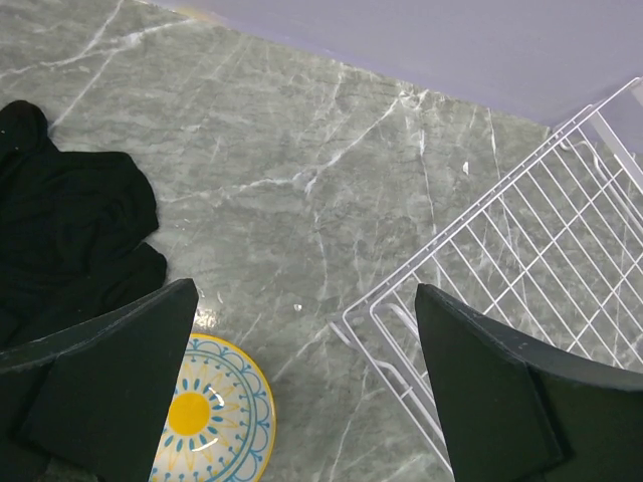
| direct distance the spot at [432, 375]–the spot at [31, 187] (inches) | 12.8 |
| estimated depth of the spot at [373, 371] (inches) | 14.3 |
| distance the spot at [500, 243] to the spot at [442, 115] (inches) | 6.4 |
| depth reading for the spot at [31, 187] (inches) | 11.9 |
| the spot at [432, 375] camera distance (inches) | 5.0 |
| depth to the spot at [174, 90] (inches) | 14.5 |
